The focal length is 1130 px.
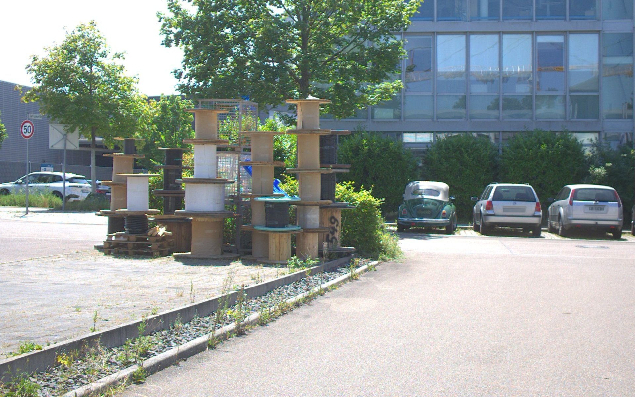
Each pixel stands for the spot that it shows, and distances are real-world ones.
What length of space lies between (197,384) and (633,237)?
25393 mm

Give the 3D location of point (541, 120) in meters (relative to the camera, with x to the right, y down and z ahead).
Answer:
(8.22, -2.66, 41.23)

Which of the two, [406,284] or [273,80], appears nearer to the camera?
[406,284]

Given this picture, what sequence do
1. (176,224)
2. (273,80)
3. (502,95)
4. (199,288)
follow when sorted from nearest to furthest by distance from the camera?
(199,288)
(176,224)
(273,80)
(502,95)

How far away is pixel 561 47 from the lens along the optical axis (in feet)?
140

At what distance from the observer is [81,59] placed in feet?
136

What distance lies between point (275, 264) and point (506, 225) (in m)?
14.1

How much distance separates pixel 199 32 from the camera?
109ft

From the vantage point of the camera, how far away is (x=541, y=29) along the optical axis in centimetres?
4121

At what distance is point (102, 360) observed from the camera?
8876 millimetres

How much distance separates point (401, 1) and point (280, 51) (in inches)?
210

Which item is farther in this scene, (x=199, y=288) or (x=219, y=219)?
(x=219, y=219)

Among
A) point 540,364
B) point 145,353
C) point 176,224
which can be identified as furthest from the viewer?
point 176,224

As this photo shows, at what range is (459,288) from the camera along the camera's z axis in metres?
16.8

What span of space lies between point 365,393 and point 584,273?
1194 cm

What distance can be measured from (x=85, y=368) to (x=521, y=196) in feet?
78.7

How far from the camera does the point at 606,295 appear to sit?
51.7 feet

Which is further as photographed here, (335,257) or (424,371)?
(335,257)

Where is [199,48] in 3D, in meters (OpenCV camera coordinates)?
(-3.57, -4.50, 35.07)

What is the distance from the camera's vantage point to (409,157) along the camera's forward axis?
37816 millimetres

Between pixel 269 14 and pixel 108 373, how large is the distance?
966 inches

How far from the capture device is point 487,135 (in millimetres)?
42226

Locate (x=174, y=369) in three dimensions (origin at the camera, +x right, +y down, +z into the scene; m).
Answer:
(-1.14, 1.41, 9.22)
